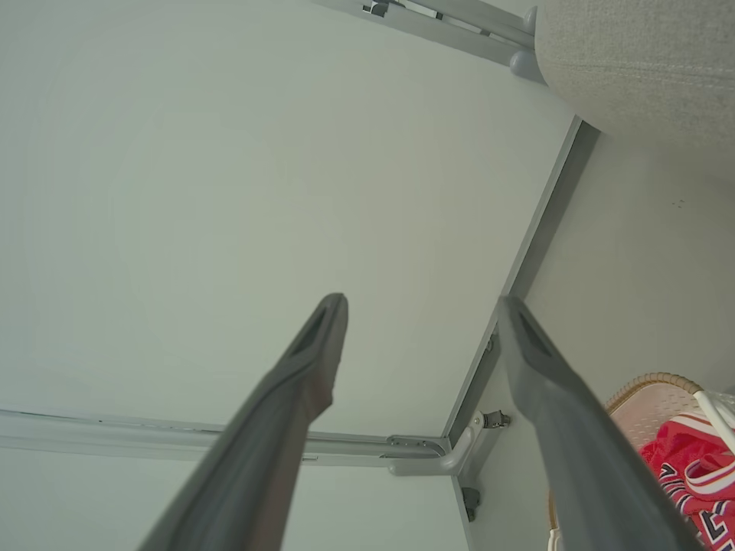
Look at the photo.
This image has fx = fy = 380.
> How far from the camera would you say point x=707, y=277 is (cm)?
~44.7 centimetres
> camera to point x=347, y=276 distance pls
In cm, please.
~81.8 centimetres
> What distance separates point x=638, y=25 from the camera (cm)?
~20.7 centimetres
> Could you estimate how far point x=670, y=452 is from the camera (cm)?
~36.9 centimetres
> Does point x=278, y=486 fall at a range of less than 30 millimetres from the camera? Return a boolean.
false
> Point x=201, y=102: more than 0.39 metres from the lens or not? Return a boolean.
true
